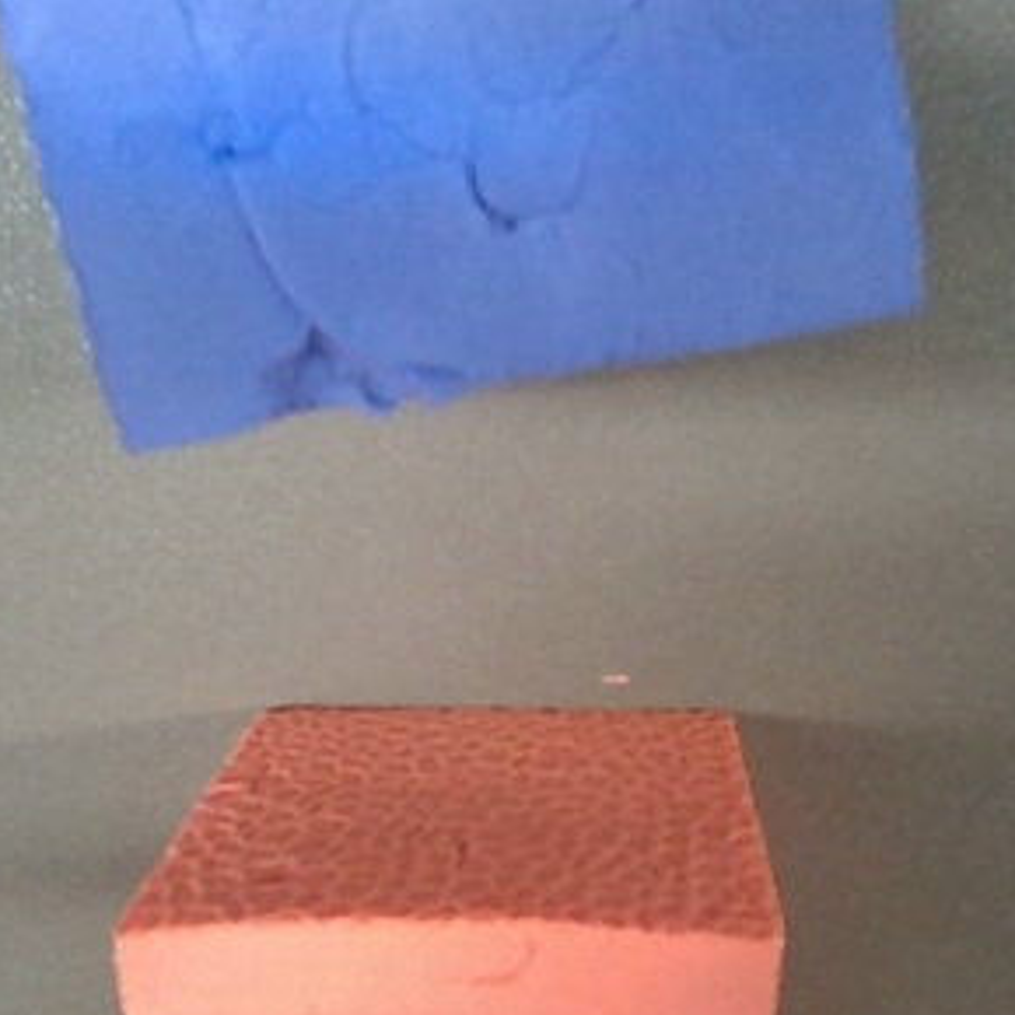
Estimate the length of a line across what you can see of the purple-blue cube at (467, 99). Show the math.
Real size ≈ 6.0 cm
Edges: (36, 155), (893, 45)
Size in pixels = √((893 − 36)² + (155 − 45)²) = 864 px
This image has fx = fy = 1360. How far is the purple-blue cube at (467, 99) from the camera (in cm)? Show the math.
Distance from the camera = focal length × real size / size in pixels = 1360 × 6.0 / 864 = 9.4 cm
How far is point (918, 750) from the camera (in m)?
0.172
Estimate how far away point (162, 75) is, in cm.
9.3
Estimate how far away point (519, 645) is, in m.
0.169
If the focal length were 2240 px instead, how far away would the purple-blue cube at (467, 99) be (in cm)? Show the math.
Distance from the camera = focal length × real size / size in pixels = 2240 × 6.0 / 864 = 15.6 cm
